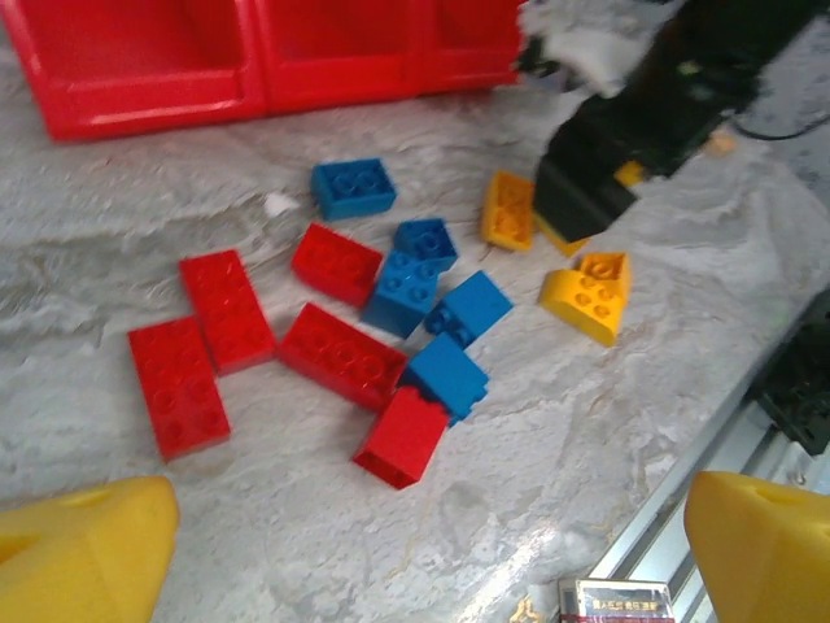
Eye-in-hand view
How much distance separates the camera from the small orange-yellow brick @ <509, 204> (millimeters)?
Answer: The camera is 373 millimeters from the small orange-yellow brick @ <509, 204>.
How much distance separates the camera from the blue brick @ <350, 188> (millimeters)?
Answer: The camera is 331 millimeters from the blue brick @ <350, 188>.
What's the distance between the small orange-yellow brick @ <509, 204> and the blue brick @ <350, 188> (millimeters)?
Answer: Looks like 118 millimeters.
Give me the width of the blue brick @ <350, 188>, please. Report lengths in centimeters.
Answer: That'd be about 3.7 centimeters.
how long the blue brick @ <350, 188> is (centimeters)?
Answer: I'd put the blue brick @ <350, 188> at 5.2 centimeters.
